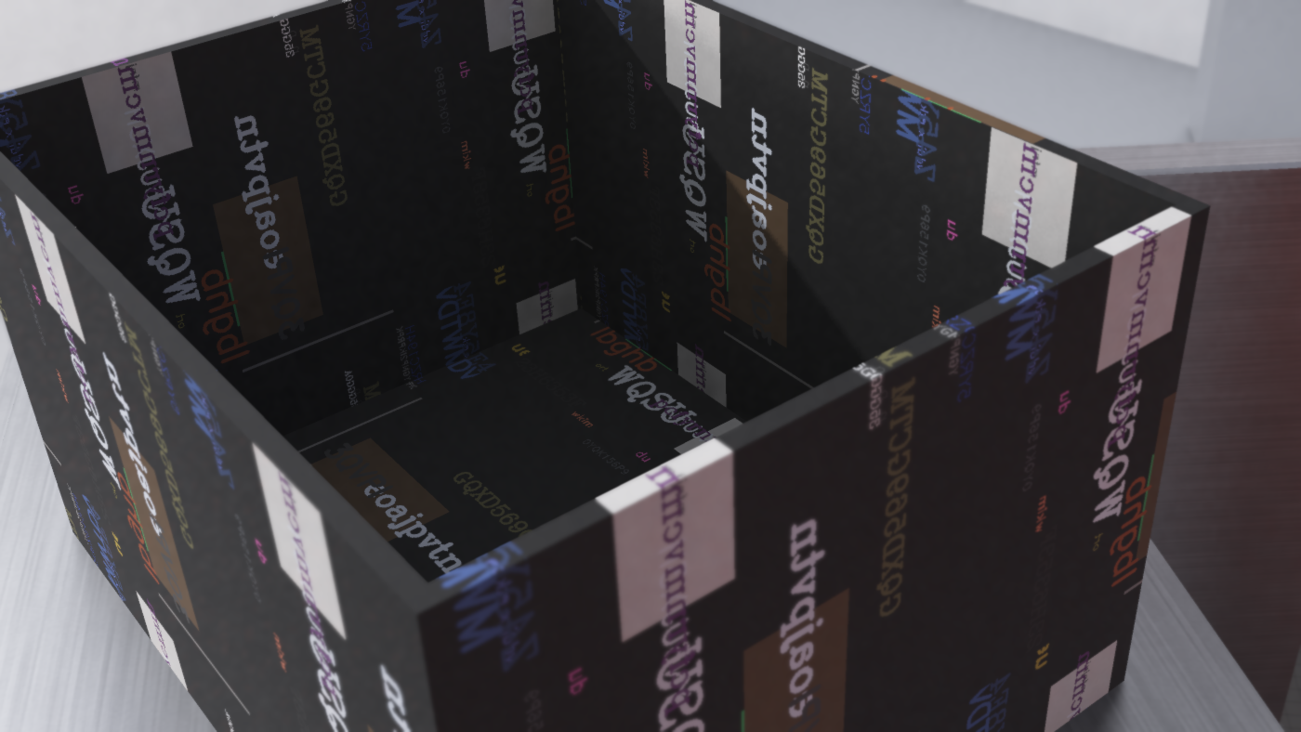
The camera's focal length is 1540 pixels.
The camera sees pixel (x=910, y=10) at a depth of 148 inches.
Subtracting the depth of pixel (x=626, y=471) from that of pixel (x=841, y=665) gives -3 inches.
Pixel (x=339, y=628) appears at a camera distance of 6 inches.
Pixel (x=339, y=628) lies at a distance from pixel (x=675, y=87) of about 5 inches.
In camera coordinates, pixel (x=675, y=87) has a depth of 10 inches.
